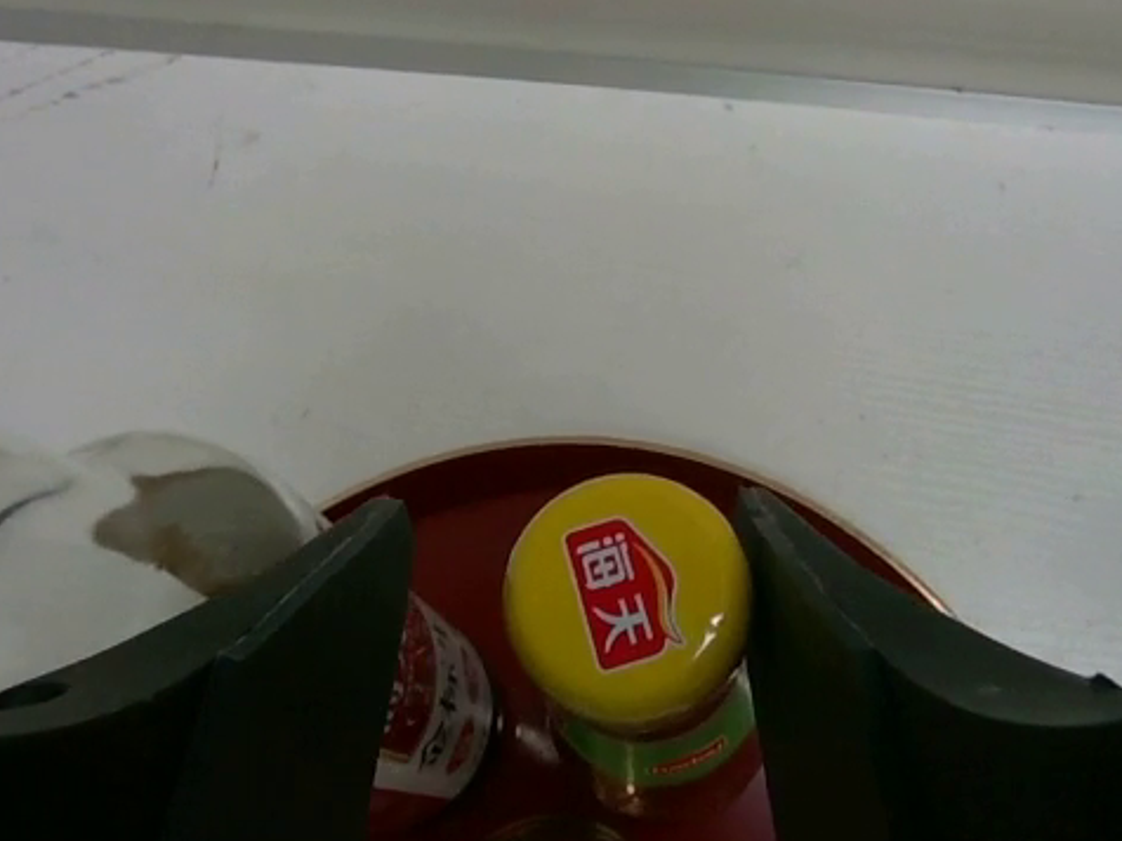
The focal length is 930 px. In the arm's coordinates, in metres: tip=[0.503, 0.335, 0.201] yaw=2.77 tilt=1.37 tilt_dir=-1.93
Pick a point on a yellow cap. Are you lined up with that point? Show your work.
Yellow cap: pixel (625, 592)
Going straight down, the gripper lands at: (638, 703)
Gap right in the picture ~ 0.010 m
Gap up in the picture ~ -0.020 m (measured parallel to the ground, though from here the point appears above the landing spot)
Picture right, in the arm's axes = (cos(yaw), sin(yaw)) = (cos(2.77), sin(2.77)) = (-0.932, 0.363)
Picture up, in the arm's axes = (-sin(yaw), cos(yaw)) = (-0.363, -0.932)
Move = gap right * picture right + gap up * picture up = 0.010 * (-0.932, 0.363) + (-0.020) * (-0.363, -0.932) = (-0.002, 0.022) m
Goal = tip + move = (0.503, 0.335) + (-0.002, 0.022) = (0.501, 0.357) m
Length of the move = sqrt((-0.002)**2 + 0.022**2) = 0.022 m
Lined up (within 0.02 m)? 0.022 >= 0.02, so no
